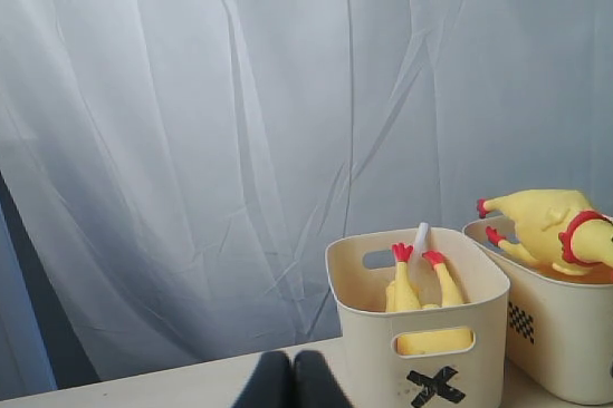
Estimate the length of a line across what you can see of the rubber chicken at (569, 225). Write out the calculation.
Physical span: about 8.2 cm
Opposite edges: (555, 270), (580, 193)
Span in the image = sqrt((580 - 555)^2 + (270 - 193)^2) = 81 px
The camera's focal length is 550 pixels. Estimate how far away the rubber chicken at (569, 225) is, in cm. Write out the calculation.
Depth = focal length * physical span / span in the image = 550 * 8.2 / 81 = 55.7 cm
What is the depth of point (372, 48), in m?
0.80
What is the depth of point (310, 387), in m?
0.10
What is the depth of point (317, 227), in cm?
88.7
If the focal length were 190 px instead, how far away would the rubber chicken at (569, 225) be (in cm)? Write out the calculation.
Depth = focal length * physical span / span in the image = 190 * 8.2 / 81 = 19.2 cm
